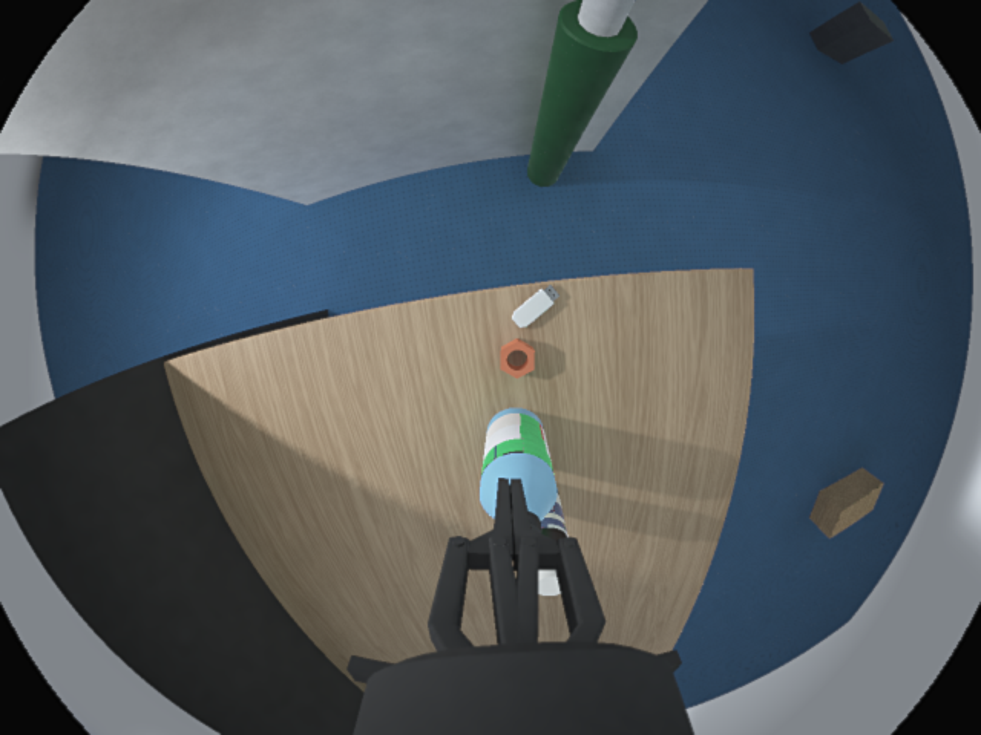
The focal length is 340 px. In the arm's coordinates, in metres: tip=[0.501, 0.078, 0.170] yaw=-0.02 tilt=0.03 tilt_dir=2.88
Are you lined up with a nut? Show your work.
Nut: pixel (521, 368)
Spot straight below the gripper: (507, 374)
Gap right in the image ≈ 0.014 m
Gap up in the image ≈ 0.010 m
Image right, in the arm's axes = (cos(yaw), sin(yaw)) = (cos(-0.02), sin(-0.02)) = (1.000, -0.020)
Image up, in the arm's axes = (-sin(yaw), cos(yaw)) = (0.020, 1.000)
Move = gap right · image right + gap up · image up = 0.014 · (1.000, -0.020) + 0.010 · (0.020, 1.000) = (0.014, 0.010) m
Target = tip + move = (0.501, 0.078) + (0.014, 0.010) = (0.515, 0.088) m
Distance to move = √(0.014² + 0.010²) = 0.017 m
Lined up (within 0.02 m)? 0.017 < 0.02, so yes
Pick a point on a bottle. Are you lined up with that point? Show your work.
Bottle: pixel (518, 460)
Spot straight below the gripper: (507, 374)
Gap right in the image ≈ 0.010 m
Gap up in the image ≈ -0.036 m
Image right, in the arm's axes = (cos(yaw), sin(yaw)) = (cos(-0.02), sin(-0.02)) = (1.000, -0.020)
Image up, in the arm's axes = (-sin(yaw), cos(yaw)) = (0.020, 1.000)
Move = gap right · image right + gap up · image up = 0.010 · (1.000, -0.020) + (-0.036) · (0.020, 1.000) = (0.009, -0.036) m
Target = tip + move = (0.501, 0.078) + (0.009, -0.036) = (0.510, 0.042) m
Distance to move = √(0.009² + (-0.036)²) = 0.037 m
Lined up (within 0.02 m)? 0.037 ≥ 0.02, so no
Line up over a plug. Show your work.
Plug: pixel (535, 307)
Spot straight below the gripper: (507, 374)
Gap right in the image ≈ 0.024 m
Gap up in the image ≈ 0.070 m
Image right, in the arm's axes = (cos(yaw), sin(yaw)) = (cos(-0.02), sin(-0.02)) = (1.000, -0.020)
Image up, in the arm's axes = (-sin(yaw), cos(yaw)) = (0.020, 1.000)
Move = gap right · image right + gap up · image up = 0.024 · (1.000, -0.020) + 0.070 · (0.020, 1.000) = (0.025, 0.070) m
Target = tip + move = (0.501, 0.078) + (0.025, 0.070) = (0.526, 0.148) m
Distance to move = √(0.025² + 0.070²) = 0.074 m
Lined up before the move (within 0.02 m)? 0.074 ≥ 0.02, so no
